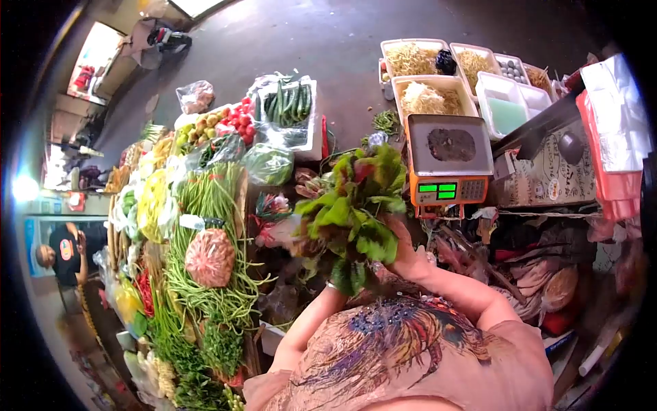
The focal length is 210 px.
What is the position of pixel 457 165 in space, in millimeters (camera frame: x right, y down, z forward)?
(439, -146, 664)

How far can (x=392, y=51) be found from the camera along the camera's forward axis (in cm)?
84.4

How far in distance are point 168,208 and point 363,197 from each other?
90.5cm

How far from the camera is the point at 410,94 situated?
0.800 meters

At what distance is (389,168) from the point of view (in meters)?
0.368

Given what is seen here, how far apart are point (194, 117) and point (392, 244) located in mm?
2017

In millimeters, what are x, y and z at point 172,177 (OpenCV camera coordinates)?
(-796, -139, 784)

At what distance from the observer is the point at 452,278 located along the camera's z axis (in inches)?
13.94

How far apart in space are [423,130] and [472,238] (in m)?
0.669

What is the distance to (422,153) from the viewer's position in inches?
26.80

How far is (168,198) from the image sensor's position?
0.761 m

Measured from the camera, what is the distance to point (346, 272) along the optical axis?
15.05 inches

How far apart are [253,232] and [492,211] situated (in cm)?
102.8

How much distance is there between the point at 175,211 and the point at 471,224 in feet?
4.700

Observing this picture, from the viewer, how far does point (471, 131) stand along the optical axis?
2.092 feet

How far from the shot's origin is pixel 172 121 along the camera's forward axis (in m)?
2.160

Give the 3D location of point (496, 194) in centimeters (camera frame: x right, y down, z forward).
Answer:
(75.9, -5.5, 78.7)

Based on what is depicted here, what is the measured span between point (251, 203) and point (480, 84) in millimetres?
1081
